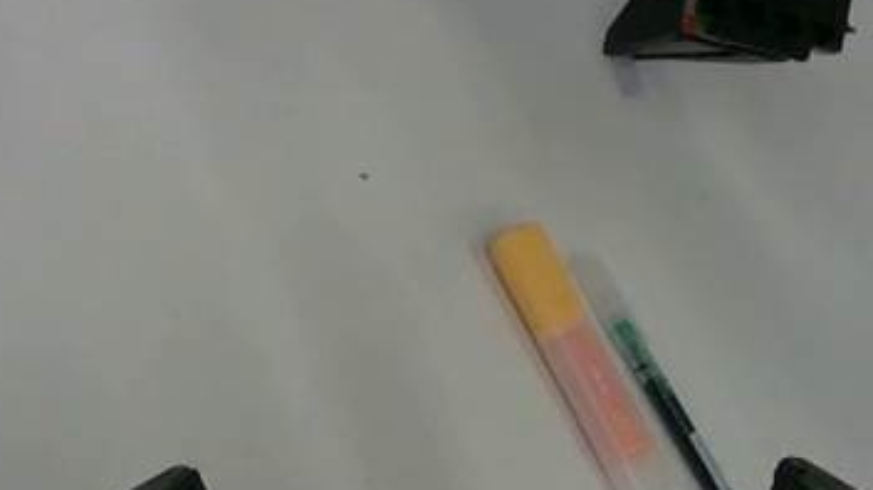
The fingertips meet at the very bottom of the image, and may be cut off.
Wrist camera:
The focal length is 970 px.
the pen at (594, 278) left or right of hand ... right
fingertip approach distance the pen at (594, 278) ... 20.6 cm
